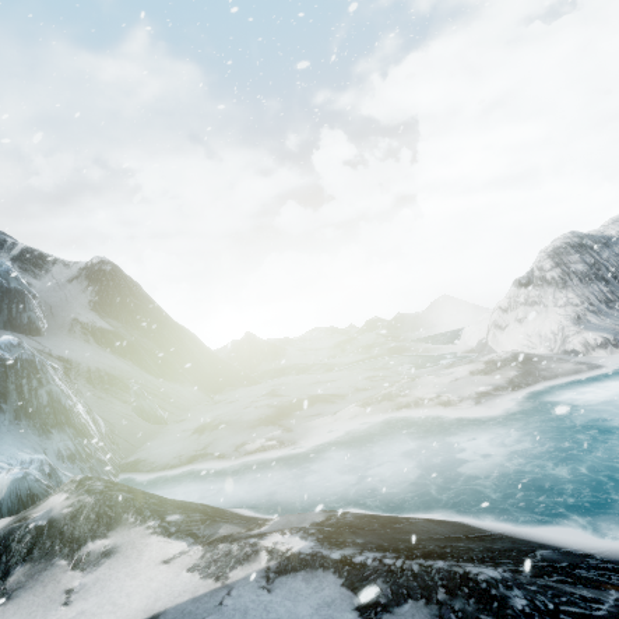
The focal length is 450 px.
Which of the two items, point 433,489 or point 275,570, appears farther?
point 433,489

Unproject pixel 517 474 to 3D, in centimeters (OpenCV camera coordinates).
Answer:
(392, 313, 869)

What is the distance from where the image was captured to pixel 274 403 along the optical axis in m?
17.4

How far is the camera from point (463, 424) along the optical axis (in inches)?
478

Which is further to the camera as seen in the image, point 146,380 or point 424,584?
point 146,380

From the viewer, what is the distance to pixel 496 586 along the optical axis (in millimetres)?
3778

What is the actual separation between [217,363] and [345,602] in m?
26.4

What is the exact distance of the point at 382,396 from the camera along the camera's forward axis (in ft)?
52.2

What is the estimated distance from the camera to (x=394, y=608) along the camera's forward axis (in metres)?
3.86

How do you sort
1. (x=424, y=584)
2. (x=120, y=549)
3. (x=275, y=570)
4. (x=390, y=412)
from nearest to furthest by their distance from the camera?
(x=424, y=584) < (x=275, y=570) < (x=120, y=549) < (x=390, y=412)

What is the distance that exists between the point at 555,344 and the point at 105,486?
56.9 feet

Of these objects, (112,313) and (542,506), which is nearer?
(542,506)

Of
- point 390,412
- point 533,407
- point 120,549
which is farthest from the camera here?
point 390,412

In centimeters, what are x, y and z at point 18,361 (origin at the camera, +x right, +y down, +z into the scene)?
(-1011, 182, 1505)

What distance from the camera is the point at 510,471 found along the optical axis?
8882 mm

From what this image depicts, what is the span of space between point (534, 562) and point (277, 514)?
5.45 meters

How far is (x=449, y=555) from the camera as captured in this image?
4.38 metres

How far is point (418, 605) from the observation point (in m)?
3.81

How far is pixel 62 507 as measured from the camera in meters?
7.54

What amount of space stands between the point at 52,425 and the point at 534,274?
69.4ft

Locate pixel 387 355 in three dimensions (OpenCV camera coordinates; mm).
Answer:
(5586, 3387, 32689)

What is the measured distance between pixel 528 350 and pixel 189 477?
15.0 meters

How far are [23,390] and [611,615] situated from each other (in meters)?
16.0
